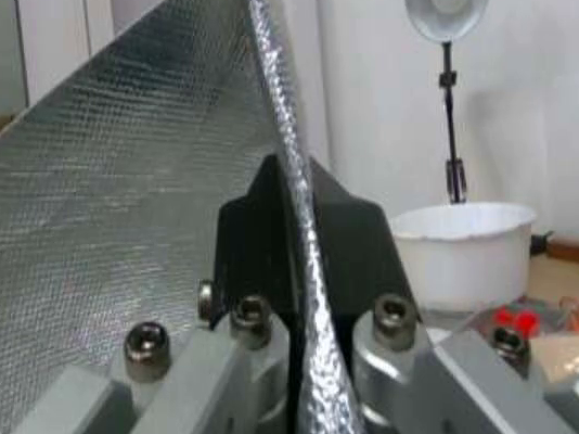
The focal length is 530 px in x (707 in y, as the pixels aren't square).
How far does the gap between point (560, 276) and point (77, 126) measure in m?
0.89

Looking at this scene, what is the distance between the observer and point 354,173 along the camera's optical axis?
1562mm

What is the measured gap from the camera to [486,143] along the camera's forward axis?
3.728 ft

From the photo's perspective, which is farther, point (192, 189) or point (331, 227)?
point (192, 189)

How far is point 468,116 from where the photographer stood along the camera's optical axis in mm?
1164

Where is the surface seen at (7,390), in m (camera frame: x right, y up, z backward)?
(-0.093, -0.043, -0.169)

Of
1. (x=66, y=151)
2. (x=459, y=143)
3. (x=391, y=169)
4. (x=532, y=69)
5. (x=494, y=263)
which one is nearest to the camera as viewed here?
(x=66, y=151)

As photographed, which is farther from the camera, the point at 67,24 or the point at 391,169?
the point at 391,169

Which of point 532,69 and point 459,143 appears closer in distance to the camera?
point 532,69

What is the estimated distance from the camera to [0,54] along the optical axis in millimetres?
4610

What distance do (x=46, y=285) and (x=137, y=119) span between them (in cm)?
5.2

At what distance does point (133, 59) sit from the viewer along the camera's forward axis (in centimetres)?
15.9

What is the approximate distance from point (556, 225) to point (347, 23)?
28.51 inches

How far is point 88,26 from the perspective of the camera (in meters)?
1.11

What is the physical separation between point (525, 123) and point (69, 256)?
1.03m

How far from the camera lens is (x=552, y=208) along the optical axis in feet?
3.29

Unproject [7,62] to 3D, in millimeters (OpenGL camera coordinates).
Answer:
(-2631, 1075, -4644)

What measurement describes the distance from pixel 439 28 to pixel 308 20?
76.1 centimetres

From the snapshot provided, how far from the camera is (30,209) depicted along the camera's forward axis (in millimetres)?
163

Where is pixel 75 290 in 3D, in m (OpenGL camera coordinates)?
(-0.072, -0.018, -0.173)

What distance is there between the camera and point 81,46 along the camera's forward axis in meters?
1.11

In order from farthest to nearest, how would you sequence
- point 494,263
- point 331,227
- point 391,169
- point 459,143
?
point 391,169
point 459,143
point 494,263
point 331,227

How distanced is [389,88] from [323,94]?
270 millimetres
